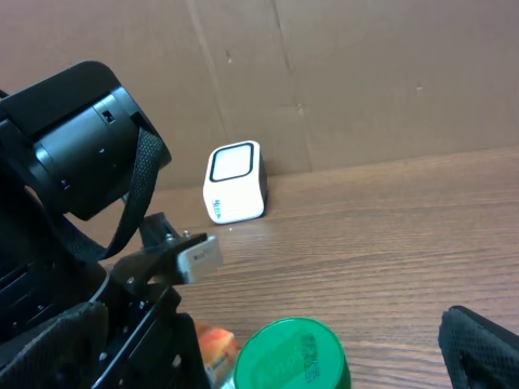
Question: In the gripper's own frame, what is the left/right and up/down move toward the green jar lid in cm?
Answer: right: 0.9, down: 10.0

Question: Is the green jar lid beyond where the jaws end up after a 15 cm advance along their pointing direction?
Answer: no

